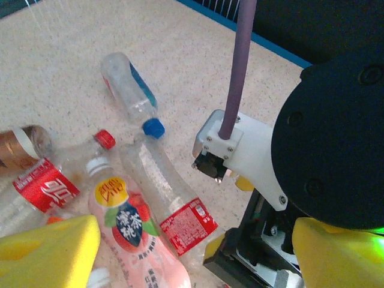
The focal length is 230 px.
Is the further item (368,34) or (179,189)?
(368,34)

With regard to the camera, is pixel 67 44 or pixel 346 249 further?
pixel 67 44

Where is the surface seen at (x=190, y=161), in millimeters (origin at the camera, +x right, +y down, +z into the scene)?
(-2, 29, 377)

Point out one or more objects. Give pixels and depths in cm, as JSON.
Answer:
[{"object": "blue cap", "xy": [153, 127], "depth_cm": 35.6}, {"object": "pink peach-tea bottle", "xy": [129, 234], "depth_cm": 25.8}, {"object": "red label", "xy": [188, 227], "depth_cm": 27.3}]

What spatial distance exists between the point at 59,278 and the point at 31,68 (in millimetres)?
481

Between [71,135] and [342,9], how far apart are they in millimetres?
538

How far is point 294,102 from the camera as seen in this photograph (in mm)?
91

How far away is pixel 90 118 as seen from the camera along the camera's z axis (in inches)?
15.52

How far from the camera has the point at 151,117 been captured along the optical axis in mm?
394

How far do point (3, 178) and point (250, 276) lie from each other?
0.354 metres

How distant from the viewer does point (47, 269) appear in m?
0.063

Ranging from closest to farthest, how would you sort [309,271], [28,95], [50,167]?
[309,271] → [50,167] → [28,95]

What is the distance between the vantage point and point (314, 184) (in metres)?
0.078

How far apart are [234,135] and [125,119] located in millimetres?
288

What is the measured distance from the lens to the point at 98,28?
501 millimetres

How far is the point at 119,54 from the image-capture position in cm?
39.3

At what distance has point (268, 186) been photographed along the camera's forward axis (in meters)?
0.152

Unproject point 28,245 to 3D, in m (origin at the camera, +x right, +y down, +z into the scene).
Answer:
(-0.050, 0.031, 0.070)
